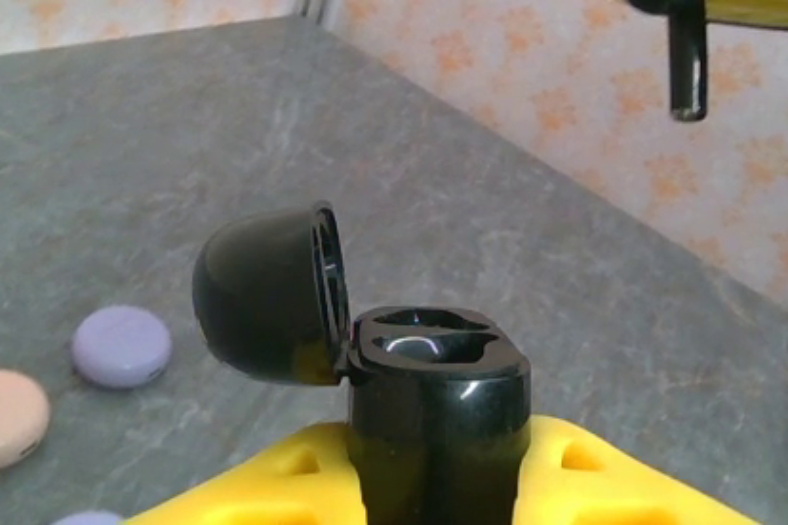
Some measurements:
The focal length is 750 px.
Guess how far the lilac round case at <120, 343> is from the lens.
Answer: Roughly 39 centimetres
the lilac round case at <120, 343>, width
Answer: Roughly 5 centimetres
